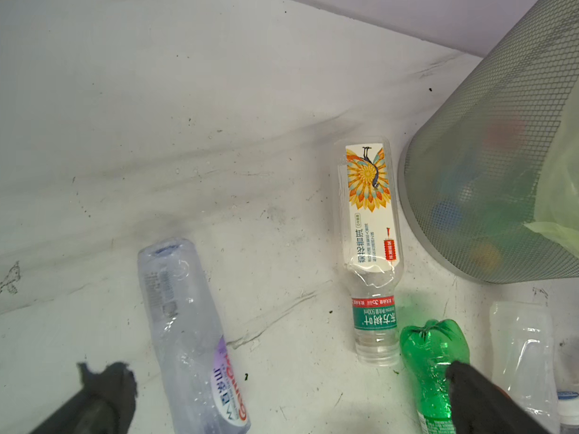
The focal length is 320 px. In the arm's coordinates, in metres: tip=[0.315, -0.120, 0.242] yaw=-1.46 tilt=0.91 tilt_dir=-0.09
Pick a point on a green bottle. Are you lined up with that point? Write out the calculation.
Green bottle: at (434, 344)
Going straight down, the gripper lands at: (235, 359)
Offset right in the picture ≈ 0.174 m
Offset up in the picture ≈ 0.011 m
Picture right, in the arm's axes = (cos(yaw), sin(yaw)) = (cos(-1.46), sin(-1.46)) = (0.111, -0.994)
Picture up, in the arm's axes = (-sin(yaw), cos(yaw)) = (0.994, 0.111)
Move = offset right × picture right + offset up × picture up = 0.174 × (0.111, -0.994) + 0.011 × (0.994, 0.111) = (0.030, -0.172) m
New position = tip + move = (0.315, -0.120) + (0.030, -0.172) = (0.345, -0.292) m
Length of the move = √(0.030² + (-0.172)²) = 0.175 m
Lined up (within 0.02 m)? 0.175 ≥ 0.02, so no
